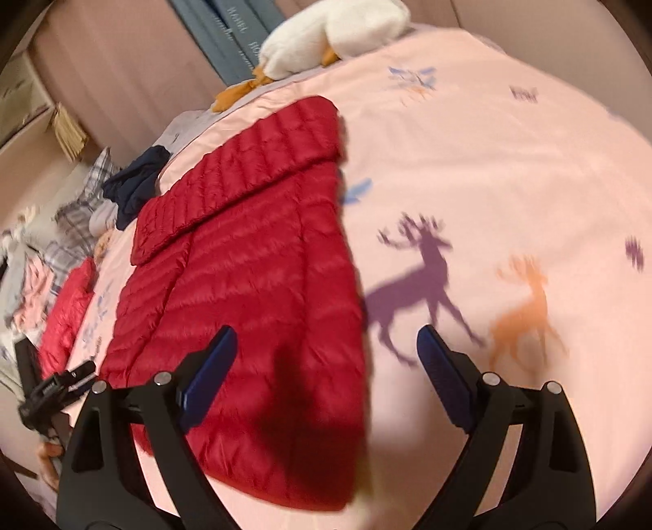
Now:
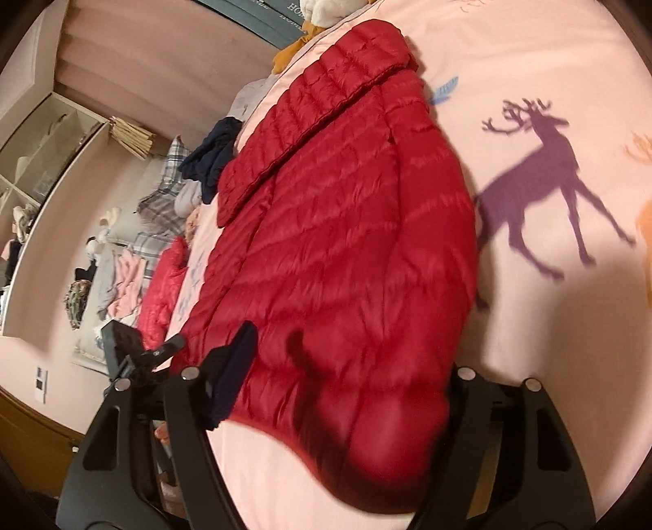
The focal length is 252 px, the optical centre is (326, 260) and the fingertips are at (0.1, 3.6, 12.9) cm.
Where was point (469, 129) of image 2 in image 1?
[367, 235]
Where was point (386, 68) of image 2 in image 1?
[311, 158]
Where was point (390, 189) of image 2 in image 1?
[296, 284]
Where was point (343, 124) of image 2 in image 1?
[262, 203]
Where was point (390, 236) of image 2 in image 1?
[296, 329]
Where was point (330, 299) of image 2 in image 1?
[246, 372]
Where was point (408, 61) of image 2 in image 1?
[332, 153]
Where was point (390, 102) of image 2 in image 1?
[305, 196]
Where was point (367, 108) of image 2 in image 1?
[286, 194]
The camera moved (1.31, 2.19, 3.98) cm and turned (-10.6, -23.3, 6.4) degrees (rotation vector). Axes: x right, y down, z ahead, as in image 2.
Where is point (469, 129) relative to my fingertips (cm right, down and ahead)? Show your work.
Match in image 1: (367, 235)
Lens distortion: too large to triangulate
Depth ≈ 12.6 cm
Right of the camera ≈ 9.1 cm
Down from the camera ≈ -8.3 cm
Offset = (right, down, depth) - fingertips = (9.1, -8.3, 12.6) - (0.1, 3.6, 12.9) = (9.0, -11.9, -0.3) cm
Between the fingers? no
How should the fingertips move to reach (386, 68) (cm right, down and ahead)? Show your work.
Match in image 1: (311, 158)
Lens distortion: too large to triangulate
Depth ≈ 18.4 cm
Right of the camera ≈ 5.7 cm
Down from the camera ≈ -18.3 cm
Offset = (right, down, depth) - fingertips = (5.7, -18.3, 18.4) - (0.1, 3.6, 12.9) = (5.6, -21.9, 5.5) cm
Between the fingers? no
